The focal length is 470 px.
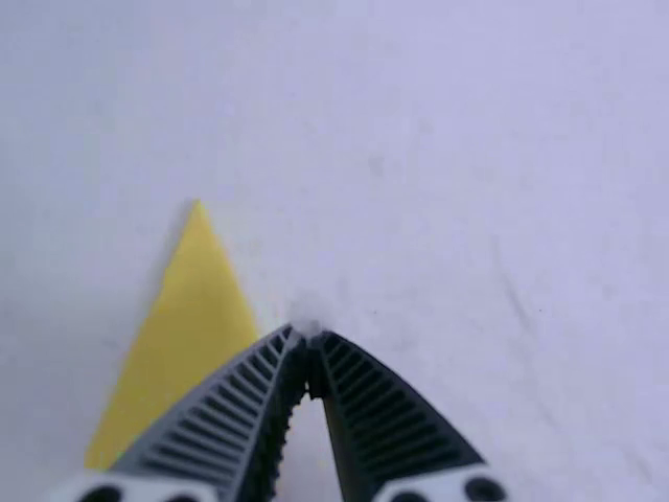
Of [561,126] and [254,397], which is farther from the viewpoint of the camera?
[561,126]

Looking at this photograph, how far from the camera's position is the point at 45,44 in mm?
170

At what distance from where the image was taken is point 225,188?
170mm

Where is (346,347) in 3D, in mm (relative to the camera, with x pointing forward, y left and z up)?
(115, -3, -24)

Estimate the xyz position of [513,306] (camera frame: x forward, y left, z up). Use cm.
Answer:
(17.2, -6.5, -2.0)

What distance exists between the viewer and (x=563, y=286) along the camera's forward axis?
17.4 cm

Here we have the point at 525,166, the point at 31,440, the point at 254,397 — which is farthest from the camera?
the point at 525,166

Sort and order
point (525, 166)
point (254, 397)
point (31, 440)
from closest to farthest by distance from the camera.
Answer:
1. point (254, 397)
2. point (31, 440)
3. point (525, 166)

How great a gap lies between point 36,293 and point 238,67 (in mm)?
107

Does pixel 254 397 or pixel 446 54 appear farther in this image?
pixel 446 54

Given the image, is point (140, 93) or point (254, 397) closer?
point (254, 397)

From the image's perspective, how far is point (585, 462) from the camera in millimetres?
170

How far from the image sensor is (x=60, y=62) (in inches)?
6.67

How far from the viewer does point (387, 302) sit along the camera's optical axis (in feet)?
0.550

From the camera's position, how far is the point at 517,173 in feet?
0.583

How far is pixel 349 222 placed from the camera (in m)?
0.170

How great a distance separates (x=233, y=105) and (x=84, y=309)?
3.51 inches

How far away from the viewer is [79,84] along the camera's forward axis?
16.9 centimetres

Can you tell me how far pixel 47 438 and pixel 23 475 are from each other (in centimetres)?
1.4

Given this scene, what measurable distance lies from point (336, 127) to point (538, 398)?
0.125 metres

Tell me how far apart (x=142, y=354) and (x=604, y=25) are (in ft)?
0.709

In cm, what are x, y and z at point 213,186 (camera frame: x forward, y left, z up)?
(17.1, 4.3, 2.3)

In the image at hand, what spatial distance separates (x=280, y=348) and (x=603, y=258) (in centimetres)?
13.1
